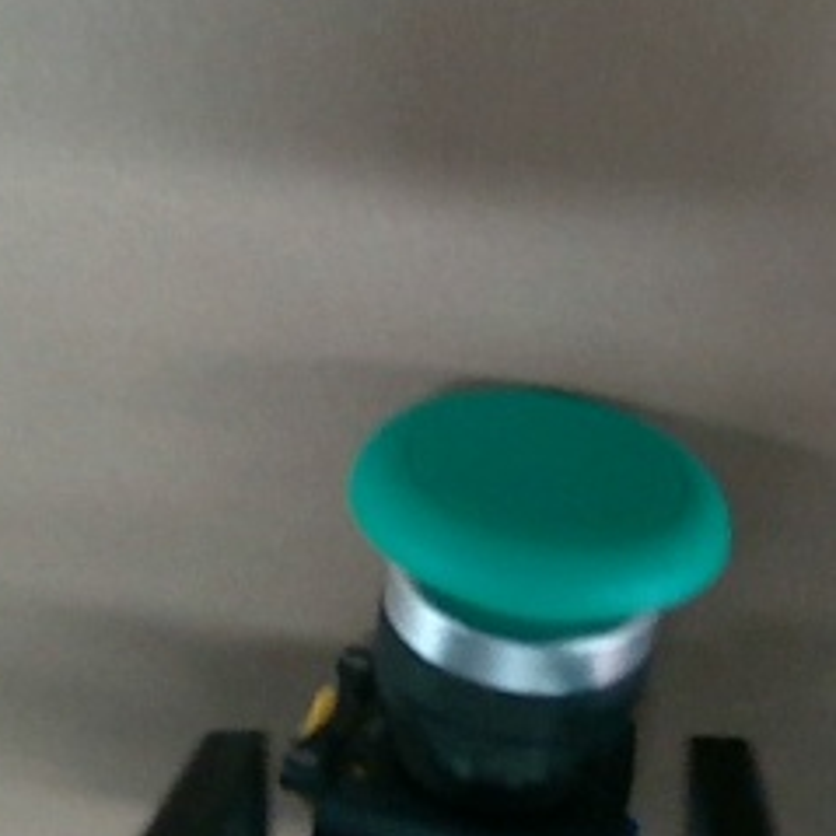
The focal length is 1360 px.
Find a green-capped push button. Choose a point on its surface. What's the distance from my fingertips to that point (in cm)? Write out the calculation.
Where the fingertips would meet: pixel (482, 813), depth ≈ 16.4 cm
Green-capped push button: pixel (543, 515), depth ≈ 13.2 cm
Forward = object depth − fingertip depth = 13.2 − 16.4 = -3.2 cm
Right of the fingertips ≈ 0.8 cm
Down from the fingertips ≈ -4.1 cm
Distance = √(forward² + right² + down²) = √((-3.2)² + 0.8² + (-4.1)²) = 5.3 cm
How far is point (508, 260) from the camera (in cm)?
15.1
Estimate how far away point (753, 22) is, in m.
0.140
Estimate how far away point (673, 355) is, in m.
0.152
